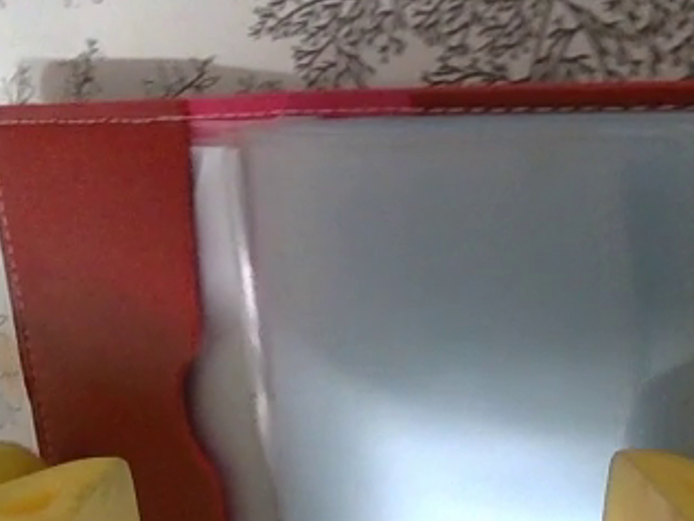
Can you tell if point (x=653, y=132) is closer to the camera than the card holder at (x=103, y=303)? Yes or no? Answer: yes
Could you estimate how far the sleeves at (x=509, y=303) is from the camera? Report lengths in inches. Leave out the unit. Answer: 4.2
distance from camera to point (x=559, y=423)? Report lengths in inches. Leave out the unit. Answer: 4.3
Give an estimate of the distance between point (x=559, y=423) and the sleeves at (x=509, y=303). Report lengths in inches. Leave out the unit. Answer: 0.6
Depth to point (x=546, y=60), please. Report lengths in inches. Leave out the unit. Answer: 4.0
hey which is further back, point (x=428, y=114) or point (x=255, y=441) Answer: point (x=255, y=441)
